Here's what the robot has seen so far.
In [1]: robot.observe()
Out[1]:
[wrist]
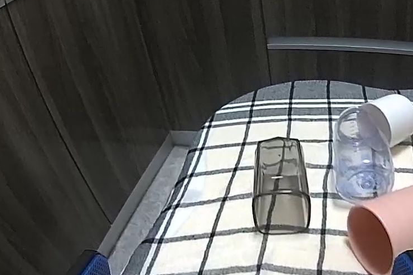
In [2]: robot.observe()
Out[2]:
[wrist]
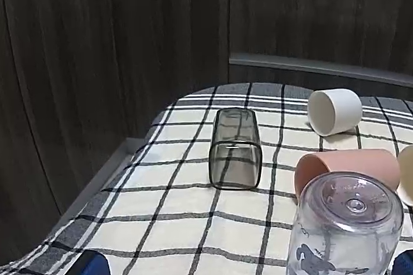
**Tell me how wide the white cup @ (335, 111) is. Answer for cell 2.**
roughly 83 millimetres

